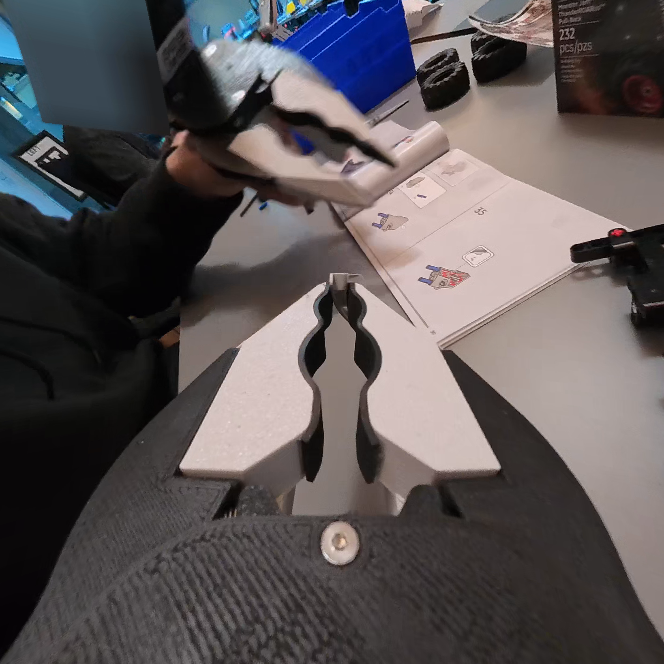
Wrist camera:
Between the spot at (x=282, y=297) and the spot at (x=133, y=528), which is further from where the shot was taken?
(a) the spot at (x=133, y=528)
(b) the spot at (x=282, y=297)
b
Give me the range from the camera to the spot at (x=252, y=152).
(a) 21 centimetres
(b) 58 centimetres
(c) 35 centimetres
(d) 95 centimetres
a
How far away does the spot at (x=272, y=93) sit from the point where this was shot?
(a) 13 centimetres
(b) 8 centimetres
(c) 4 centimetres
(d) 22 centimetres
d
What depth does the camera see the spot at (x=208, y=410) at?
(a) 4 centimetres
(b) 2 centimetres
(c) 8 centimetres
c
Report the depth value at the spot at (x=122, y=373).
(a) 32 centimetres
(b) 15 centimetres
a
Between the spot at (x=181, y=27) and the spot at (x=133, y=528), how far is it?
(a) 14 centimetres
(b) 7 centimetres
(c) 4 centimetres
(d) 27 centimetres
d
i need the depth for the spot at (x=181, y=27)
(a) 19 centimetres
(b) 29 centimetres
a
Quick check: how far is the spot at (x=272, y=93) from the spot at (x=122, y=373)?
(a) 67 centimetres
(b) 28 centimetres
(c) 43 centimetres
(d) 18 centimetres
b
